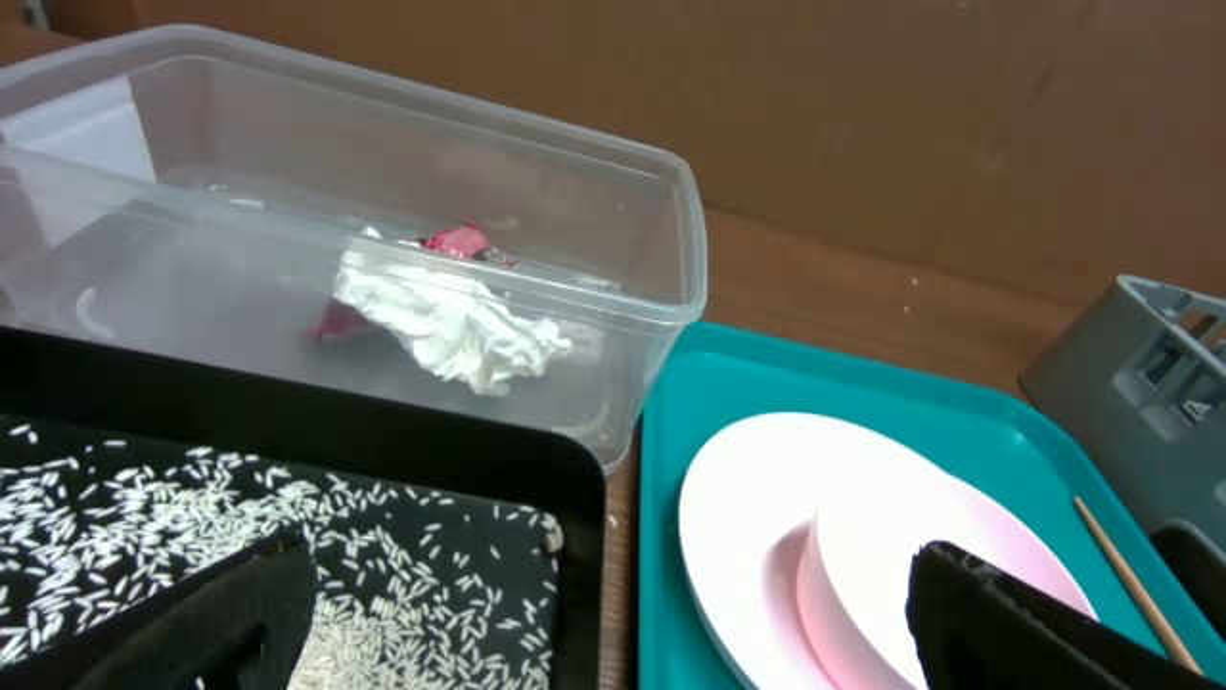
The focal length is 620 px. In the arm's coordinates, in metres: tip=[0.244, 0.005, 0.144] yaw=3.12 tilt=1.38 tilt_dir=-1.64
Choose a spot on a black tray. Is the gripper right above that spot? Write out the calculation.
Black tray: pixel (73, 382)
Where the gripper would land: below the picture
Error right in the picture ≈ -0.189 m
Error up in the picture ≈ 0.132 m
Picture right, in the arm's axes = (cos(yaw), sin(yaw)) = (cos(3.12), sin(3.12)) = (-1.000, 0.022)
Picture up, in the arm's axes = (-sin(yaw), cos(yaw)) = (-0.022, -1.000)
Move = error right * picture right + error up * picture up = -0.189 * (-1.000, 0.022) + 0.132 * (-0.022, -1.000) = (0.186, -0.136) m
Target = tip + move = (0.244, 0.005) + (0.186, -0.136) = (0.430, -0.131) m
Length of the move = sqrt(0.186^2 + (-0.136)^2) = 0.230 m
Lined up (within 0.02 m)? 0.230 >= 0.02, so no
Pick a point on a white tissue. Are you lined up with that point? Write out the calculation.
White tissue: pixel (479, 345)
Where the gripper would land: below the picture
Error right in the picture ≈ -0.036 m
Error up in the picture ≈ 0.162 m
Picture right, in the arm's axes = (cos(yaw), sin(yaw)) = (cos(3.12), sin(3.12)) = (-1.000, 0.022)
Picture up, in the arm's axes = (-sin(yaw), cos(yaw)) = (-0.022, -1.000)
Move = error right * picture right + error up * picture up = -0.036 * (-1.000, 0.022) + 0.162 * (-0.022, -1.000) = (0.032, -0.163) m
Target = tip + move = (0.244, 0.005) + (0.032, -0.163) = (0.276, -0.158) m
Length of the move = sqrt(0.032^2 + (-0.163)^2) = 0.166 m
Lined up (within 0.02 m)? 0.166 >= 0.02, so no
